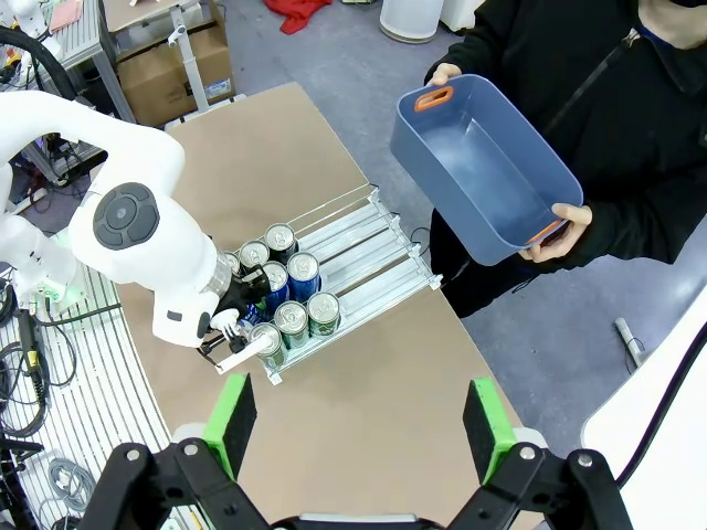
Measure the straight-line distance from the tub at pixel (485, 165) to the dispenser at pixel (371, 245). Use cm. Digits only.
28.6
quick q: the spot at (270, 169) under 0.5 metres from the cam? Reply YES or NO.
NO.
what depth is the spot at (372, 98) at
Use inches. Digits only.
83.2
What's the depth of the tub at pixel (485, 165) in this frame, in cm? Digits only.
62.8
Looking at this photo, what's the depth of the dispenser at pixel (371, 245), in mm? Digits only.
805
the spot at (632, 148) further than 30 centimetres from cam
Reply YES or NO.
YES.
